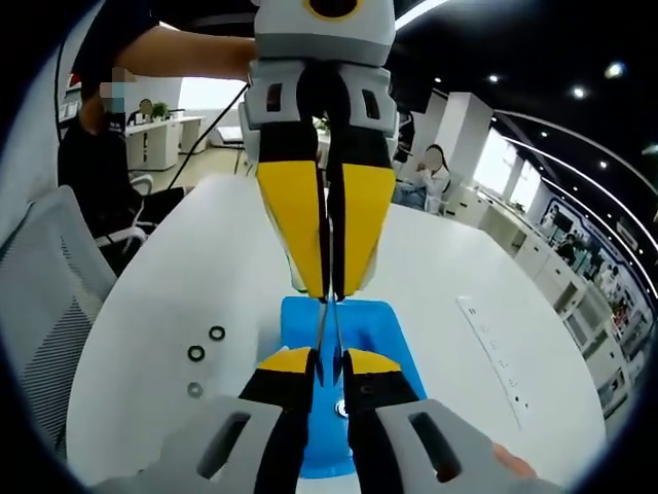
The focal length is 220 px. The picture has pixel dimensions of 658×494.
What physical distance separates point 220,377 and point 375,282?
0.27 meters

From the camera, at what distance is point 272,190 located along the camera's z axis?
0.07 meters

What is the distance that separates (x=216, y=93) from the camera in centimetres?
294.7

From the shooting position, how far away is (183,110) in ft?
9.23

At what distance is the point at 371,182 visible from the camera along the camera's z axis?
77 mm

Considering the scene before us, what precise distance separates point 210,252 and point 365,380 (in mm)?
305

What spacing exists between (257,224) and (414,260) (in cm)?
33.0

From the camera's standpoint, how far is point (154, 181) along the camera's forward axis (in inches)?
78.92

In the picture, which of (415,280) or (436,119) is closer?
(415,280)

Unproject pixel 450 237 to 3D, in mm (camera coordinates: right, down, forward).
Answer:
(393, -48, 633)

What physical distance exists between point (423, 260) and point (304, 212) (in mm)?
437

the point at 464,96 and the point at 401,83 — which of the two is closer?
the point at 401,83

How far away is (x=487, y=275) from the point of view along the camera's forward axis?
1.615 ft

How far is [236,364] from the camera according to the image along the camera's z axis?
18.2cm

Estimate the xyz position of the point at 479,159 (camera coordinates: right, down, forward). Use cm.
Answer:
(296.4, -184.6, 328.9)

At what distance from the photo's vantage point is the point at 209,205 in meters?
0.41

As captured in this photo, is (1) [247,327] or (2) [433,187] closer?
(1) [247,327]

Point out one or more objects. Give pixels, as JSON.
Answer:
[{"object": "tweezers", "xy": [335, 336]}]
